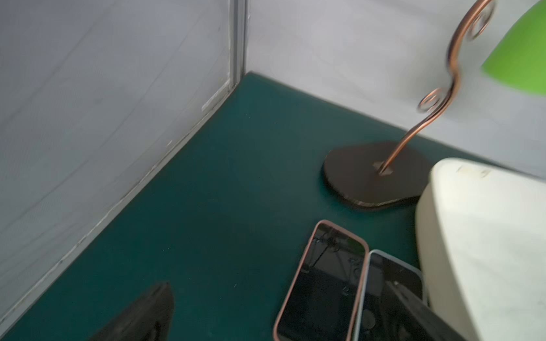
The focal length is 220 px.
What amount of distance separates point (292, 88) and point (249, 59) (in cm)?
12.3

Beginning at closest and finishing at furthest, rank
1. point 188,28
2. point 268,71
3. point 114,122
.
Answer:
point 114,122, point 188,28, point 268,71

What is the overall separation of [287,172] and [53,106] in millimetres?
284

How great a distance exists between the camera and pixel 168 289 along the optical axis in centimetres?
9.5

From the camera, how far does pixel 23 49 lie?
18.8cm

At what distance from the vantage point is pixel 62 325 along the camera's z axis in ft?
0.681

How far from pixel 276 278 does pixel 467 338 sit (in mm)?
180

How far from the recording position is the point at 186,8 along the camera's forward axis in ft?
1.132

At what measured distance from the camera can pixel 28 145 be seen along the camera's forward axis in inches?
8.20

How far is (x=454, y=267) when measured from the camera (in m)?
0.211

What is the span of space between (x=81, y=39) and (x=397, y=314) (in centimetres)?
33.1

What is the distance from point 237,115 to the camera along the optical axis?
0.437 metres

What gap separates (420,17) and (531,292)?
16.42 inches

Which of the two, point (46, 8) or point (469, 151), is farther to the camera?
point (469, 151)

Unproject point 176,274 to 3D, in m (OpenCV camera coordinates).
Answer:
(-0.108, 0.109, 0.246)

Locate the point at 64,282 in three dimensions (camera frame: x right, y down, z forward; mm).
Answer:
(-215, 109, 229)

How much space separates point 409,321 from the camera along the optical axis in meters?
0.077

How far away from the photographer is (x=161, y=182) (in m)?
0.319

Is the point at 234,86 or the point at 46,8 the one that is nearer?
the point at 46,8

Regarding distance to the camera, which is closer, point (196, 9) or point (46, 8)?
point (46, 8)

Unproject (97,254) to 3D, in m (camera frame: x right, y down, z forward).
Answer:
(-0.198, 0.089, 0.249)

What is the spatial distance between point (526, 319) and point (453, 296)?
0.500 feet

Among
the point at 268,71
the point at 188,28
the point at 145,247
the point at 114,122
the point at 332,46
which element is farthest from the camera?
the point at 268,71
